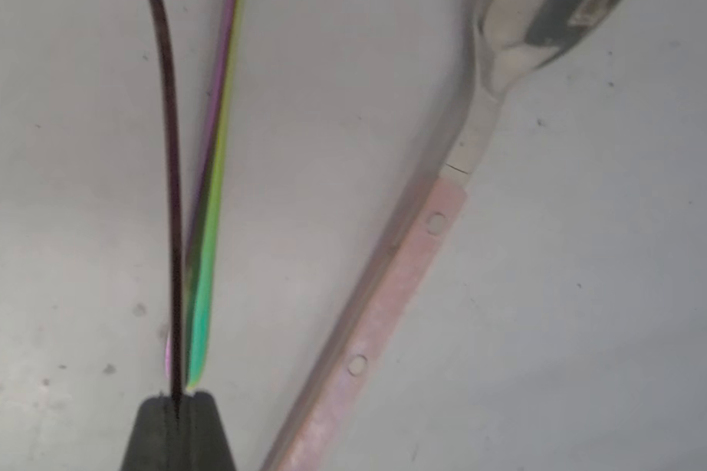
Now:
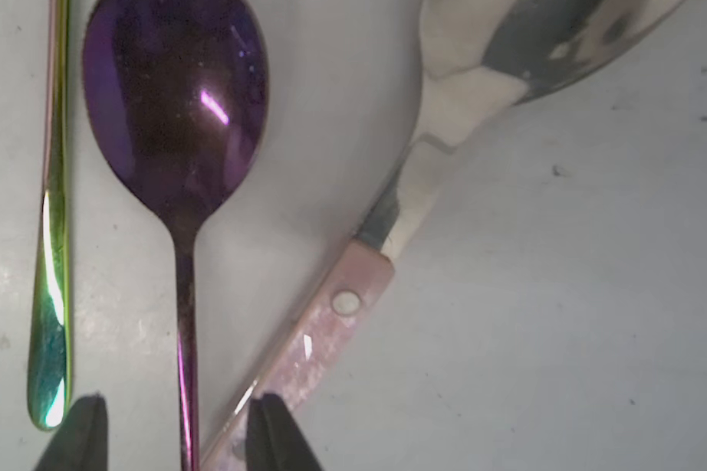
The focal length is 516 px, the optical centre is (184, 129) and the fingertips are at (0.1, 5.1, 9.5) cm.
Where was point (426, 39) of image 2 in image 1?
[487, 25]
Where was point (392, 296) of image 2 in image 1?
[464, 215]
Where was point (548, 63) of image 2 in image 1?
[566, 34]
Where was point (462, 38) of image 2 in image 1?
[511, 23]
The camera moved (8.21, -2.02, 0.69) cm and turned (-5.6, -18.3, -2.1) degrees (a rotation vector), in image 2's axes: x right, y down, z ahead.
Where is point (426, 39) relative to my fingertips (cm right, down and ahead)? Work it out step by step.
Same point in image 1: (487, 25)
Lens distortion: small
Corrected for the turn = (487, 25) rotated by (5.6, 18.3, 2.1) degrees = (794, -52)
Disparity in x = 794 - 426 = 368 px
Pixels from centre = 794 - 184 = 610 px
Depth = (focal length × move right - pixels from centre × move ahead) / disparity = (516 × 8.21 - 610 × 0.69) / 368 = (4236.36 - 420.9) / 368 = 3815.46 / 368 = 10.4 cm
Right of the camera = (x - centre x) × depth / focal length = (426 - 184) × 10.4 / 516 = 4.9 cm
Down from the camera = (y - centre y) × depth / focal length = (39 - 129) × 10.4 / 516 = -1.8 cm
Offset = (right, down, depth) - fingertips = (4.9, -1.8, 10.4) - (0.1, 5.1, 9.5) = (4.8, -6.9, 0.9) cm
If I closed now, would that point be between the fingertips? no
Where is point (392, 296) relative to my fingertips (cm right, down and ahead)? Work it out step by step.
Same point in image 1: (464, 215)
Lens distortion: small
Corrected for the turn = (464, 215) rotated by (5.6, 18.3, 2.1) degrees = (722, 196)
Disparity in x = 722 - 392 = 330 px
Pixels from centre = 722 - 184 = 538 px
Depth = (focal length × move right - pixels from centre × move ahead) / disparity = (516 × 8.21 - 538 × 0.69) / 330 = (4236.36 - 371.22) / 330 = 3865.14 / 330 = 11.7 cm
Right of the camera ≈ 4.7 cm
Down from the camera ≈ 3.5 cm
Offset = (right, down, depth) - fingertips = (4.7, 3.5, 11.7) - (0.1, 5.1, 9.5) = (4.6, -1.6, 2.2) cm
If I closed now, would that point be between the fingertips? no
